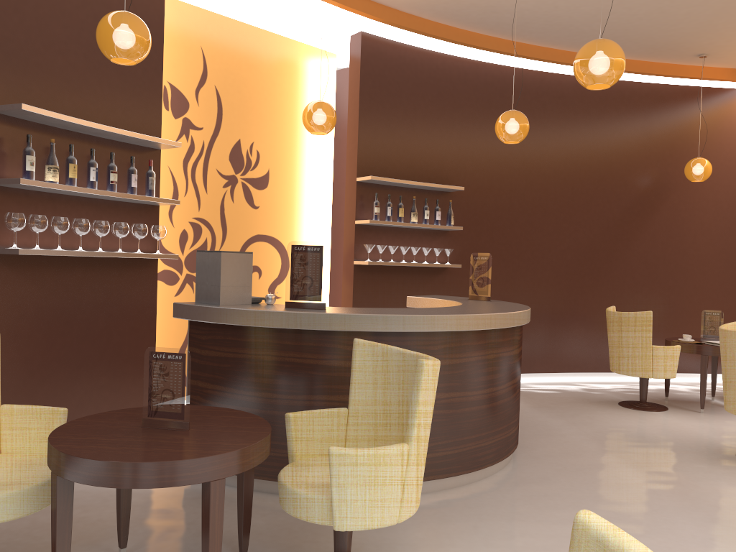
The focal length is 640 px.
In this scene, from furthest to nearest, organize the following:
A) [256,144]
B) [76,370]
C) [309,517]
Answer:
[256,144] > [76,370] > [309,517]

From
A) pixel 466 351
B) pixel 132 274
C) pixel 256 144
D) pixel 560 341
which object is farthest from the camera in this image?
pixel 560 341

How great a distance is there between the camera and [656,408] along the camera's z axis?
649cm

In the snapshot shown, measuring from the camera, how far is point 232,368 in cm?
385

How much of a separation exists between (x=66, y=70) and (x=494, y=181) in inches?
190

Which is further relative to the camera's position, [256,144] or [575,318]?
[575,318]

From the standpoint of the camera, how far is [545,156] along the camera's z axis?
7.81 metres

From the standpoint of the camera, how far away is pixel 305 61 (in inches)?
278

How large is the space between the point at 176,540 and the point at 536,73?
21.9ft

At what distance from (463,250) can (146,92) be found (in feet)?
13.0

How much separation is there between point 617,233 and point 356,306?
144 inches

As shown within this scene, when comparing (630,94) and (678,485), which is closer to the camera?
(678,485)

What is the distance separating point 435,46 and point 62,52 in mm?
4202

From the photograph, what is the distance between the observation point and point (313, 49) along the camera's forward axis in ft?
23.5

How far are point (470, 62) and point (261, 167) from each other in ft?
9.03

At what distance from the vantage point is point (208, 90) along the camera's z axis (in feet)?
20.5

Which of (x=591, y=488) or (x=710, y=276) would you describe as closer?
(x=591, y=488)

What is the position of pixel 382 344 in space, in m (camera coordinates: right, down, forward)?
(0.07, 0.34, 3.13)

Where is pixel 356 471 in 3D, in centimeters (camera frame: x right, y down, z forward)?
(-5, 75, 245)

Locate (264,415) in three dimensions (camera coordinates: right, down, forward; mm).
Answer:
(-610, 822, 3767)

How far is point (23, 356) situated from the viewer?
13.6ft

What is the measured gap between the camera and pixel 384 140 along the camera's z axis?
6.85 m

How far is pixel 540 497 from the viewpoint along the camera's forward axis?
3885mm
